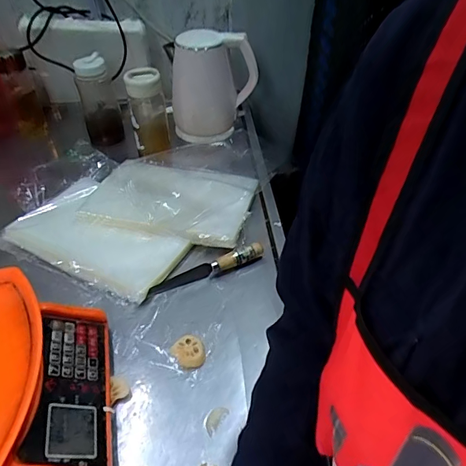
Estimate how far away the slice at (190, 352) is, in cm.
58.8
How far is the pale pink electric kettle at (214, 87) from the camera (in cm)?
93.7
